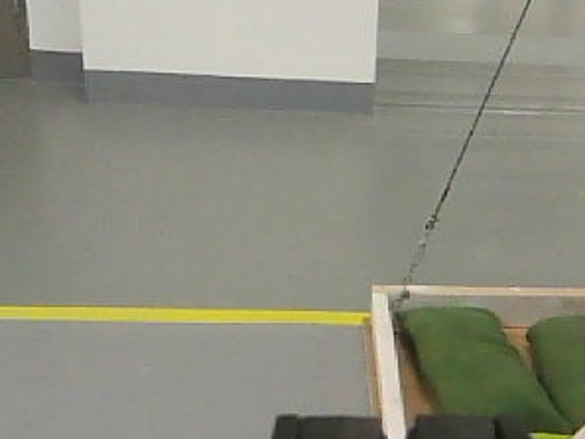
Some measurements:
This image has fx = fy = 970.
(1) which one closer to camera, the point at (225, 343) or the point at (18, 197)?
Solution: The point at (225, 343).
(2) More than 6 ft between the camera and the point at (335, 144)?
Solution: Yes.
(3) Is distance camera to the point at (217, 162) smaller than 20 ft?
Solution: Yes.
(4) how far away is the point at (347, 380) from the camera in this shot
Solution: About 5.9 ft.
